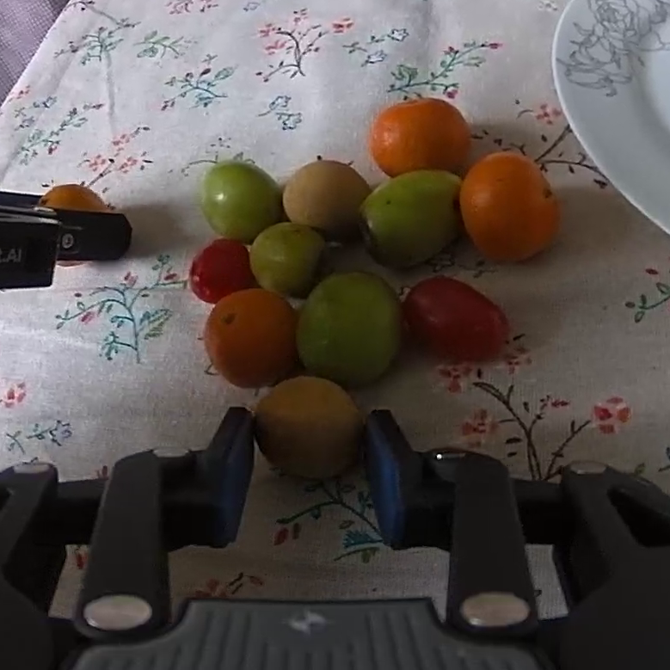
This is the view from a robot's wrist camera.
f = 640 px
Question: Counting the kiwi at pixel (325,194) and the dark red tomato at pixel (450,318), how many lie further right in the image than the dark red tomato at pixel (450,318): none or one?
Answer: None.

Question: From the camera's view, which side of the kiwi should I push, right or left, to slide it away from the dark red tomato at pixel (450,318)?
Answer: Right.

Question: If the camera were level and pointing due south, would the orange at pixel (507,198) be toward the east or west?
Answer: West.

